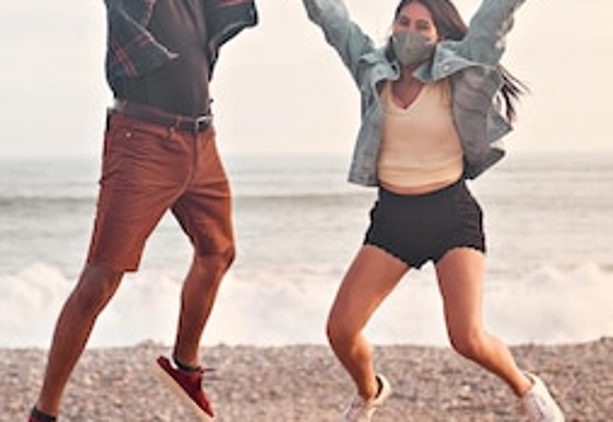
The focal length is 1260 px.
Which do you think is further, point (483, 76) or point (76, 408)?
point (76, 408)

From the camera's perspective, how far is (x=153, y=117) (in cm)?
514

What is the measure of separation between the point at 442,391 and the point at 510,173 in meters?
38.4

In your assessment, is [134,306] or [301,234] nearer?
[134,306]

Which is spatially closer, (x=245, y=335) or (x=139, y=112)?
(x=139, y=112)

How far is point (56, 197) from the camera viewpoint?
140 ft

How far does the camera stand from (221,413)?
1198 cm

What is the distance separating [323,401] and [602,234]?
67.5ft

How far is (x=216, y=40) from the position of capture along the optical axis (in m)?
5.38

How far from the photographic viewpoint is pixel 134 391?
12.6 metres

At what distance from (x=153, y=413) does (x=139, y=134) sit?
718cm

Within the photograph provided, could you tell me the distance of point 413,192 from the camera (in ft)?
18.8

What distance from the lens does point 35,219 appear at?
36.8m

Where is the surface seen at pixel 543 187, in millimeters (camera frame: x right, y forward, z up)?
(8263, 44177, 815)

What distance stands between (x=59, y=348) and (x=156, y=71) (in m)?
1.22

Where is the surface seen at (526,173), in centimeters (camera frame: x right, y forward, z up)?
(891, 5129, 153)

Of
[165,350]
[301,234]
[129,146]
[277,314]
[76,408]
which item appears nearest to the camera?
[129,146]

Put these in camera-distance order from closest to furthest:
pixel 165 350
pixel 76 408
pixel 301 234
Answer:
pixel 76 408, pixel 165 350, pixel 301 234

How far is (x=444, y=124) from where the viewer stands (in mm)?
5691

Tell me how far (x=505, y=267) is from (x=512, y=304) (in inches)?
249

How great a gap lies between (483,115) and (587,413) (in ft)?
23.1

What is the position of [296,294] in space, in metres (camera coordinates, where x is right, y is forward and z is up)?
(-0.15, 19.52, -1.28)

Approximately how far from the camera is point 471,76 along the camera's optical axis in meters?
5.58
